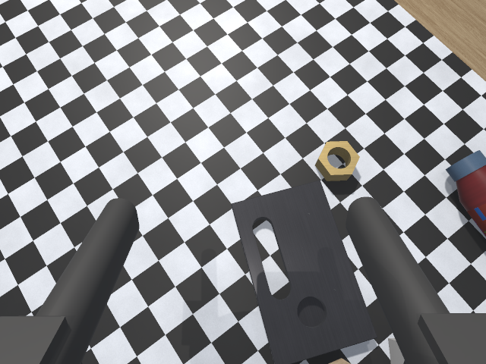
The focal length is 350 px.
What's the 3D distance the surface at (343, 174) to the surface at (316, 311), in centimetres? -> 11.8
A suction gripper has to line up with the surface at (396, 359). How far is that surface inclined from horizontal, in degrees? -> 90
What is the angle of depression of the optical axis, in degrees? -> 72
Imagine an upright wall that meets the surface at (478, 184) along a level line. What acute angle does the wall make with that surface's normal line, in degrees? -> 48
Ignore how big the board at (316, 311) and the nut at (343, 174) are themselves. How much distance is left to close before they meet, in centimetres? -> 0.8
